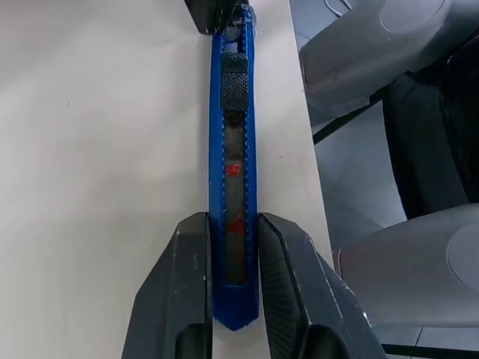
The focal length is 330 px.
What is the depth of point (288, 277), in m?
0.07
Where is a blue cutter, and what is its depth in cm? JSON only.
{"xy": [232, 193], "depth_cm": 9.8}
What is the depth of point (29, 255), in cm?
9.8
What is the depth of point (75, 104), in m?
0.11
